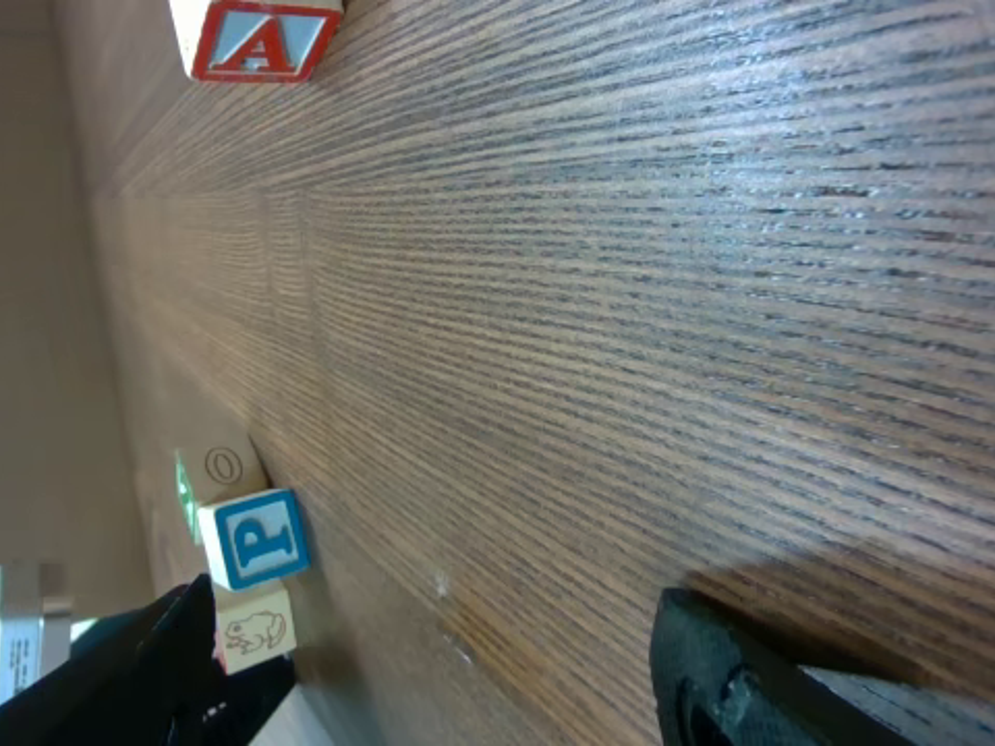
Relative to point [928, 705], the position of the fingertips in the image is higher.
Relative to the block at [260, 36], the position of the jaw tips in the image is lower.
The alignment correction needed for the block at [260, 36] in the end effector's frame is 39 mm left and 77 mm up.
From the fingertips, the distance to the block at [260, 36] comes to 125 mm.
